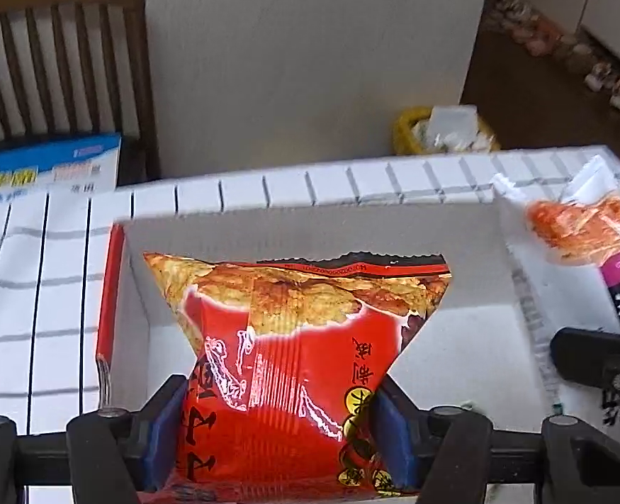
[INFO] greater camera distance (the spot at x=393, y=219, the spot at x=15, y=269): The spot at x=15, y=269
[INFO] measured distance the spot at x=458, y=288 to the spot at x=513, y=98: 188.8 cm
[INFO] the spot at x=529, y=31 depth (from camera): 230.0 cm
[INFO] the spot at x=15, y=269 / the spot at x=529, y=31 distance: 258.6 cm
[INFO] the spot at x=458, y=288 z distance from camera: 36.0 cm
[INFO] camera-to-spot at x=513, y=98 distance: 198.0 cm
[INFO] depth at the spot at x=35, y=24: 83.8 cm
